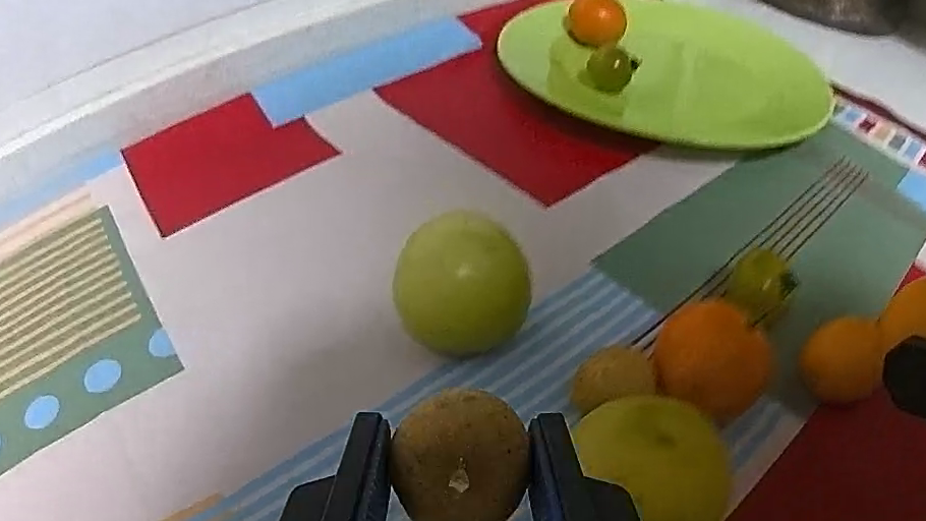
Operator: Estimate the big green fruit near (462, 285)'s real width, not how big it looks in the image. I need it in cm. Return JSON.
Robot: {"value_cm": 4.6}
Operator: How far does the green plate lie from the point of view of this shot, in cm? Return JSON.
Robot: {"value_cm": 37.1}
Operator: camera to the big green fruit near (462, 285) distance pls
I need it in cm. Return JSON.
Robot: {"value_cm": 20.1}
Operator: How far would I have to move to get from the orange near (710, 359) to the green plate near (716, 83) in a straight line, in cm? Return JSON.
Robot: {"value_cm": 26.1}
